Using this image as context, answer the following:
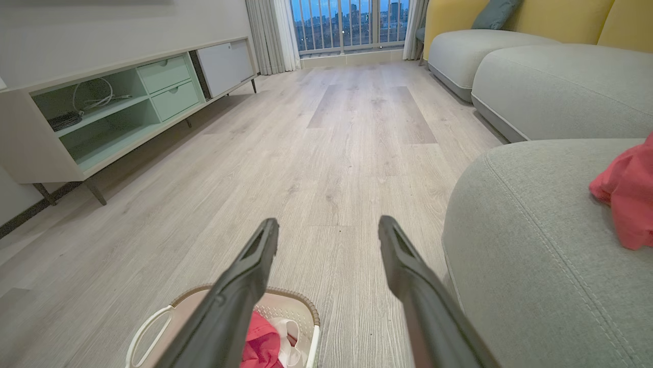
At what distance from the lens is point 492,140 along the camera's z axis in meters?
1.249

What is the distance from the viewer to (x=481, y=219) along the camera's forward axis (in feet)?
1.319

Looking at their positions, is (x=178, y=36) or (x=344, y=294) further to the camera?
(x=178, y=36)

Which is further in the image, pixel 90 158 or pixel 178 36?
pixel 178 36

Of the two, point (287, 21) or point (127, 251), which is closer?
point (127, 251)

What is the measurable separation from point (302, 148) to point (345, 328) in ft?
3.352

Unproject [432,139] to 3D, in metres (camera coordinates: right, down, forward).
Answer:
(0.566, -0.241, 1.349)

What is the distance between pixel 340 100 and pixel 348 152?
3.277 ft

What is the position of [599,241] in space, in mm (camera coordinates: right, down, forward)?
(278, 57, 249)

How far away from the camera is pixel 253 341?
1.564ft

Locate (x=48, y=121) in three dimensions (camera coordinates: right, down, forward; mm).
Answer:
(-1170, -269, 1027)

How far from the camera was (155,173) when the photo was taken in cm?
137.2

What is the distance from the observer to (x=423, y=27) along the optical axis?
10.431ft

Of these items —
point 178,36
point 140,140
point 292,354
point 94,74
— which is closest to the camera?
point 292,354

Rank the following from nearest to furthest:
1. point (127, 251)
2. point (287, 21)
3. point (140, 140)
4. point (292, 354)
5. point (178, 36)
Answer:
point (292, 354) < point (127, 251) < point (140, 140) < point (178, 36) < point (287, 21)

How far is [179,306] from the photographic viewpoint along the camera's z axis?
1.634 ft

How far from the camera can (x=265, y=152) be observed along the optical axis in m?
1.447

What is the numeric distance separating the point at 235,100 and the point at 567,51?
249.0cm

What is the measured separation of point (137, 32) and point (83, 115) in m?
0.869

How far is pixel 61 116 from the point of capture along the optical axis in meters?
1.067

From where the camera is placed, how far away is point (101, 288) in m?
0.752

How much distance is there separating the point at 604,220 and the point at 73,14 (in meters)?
2.122

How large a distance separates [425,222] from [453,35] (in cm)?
203.3
